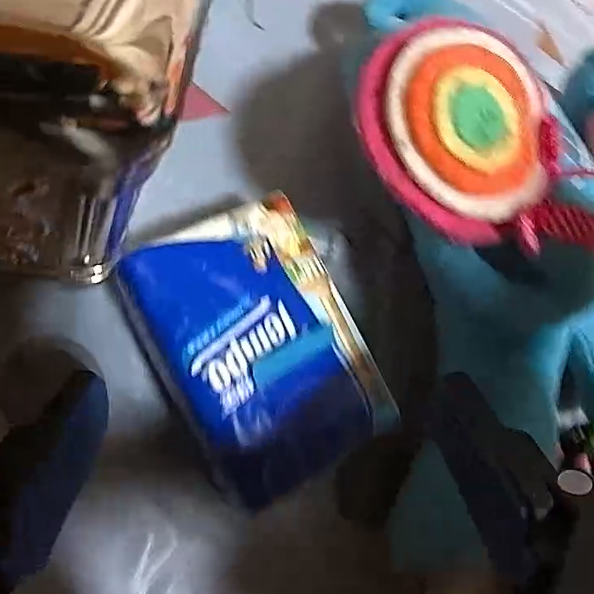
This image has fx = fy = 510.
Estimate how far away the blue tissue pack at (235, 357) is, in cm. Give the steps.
True size: about 5.5 cm
Edge pixels: (167, 395), (344, 299)
Size in pixels = sqrt((344 - 167)^2 + (395 - 299)^2) = 201 px
Depth = focal length * true size / size in pixels = 510 * 5.5 / 201 = 14.0 cm
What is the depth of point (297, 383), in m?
0.129
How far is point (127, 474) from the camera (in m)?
0.129
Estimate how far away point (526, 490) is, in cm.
6.9
